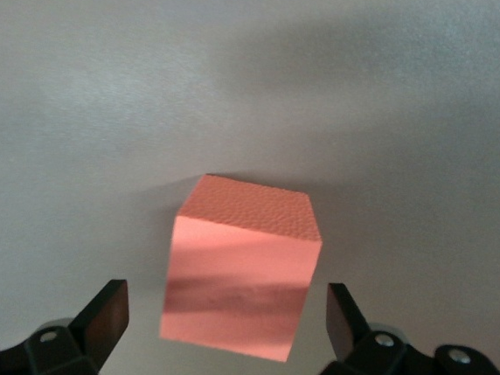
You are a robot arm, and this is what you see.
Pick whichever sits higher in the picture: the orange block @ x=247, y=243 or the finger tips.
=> the orange block @ x=247, y=243
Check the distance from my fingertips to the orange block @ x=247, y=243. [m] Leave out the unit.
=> 0.044
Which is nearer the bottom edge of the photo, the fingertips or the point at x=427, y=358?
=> the point at x=427, y=358
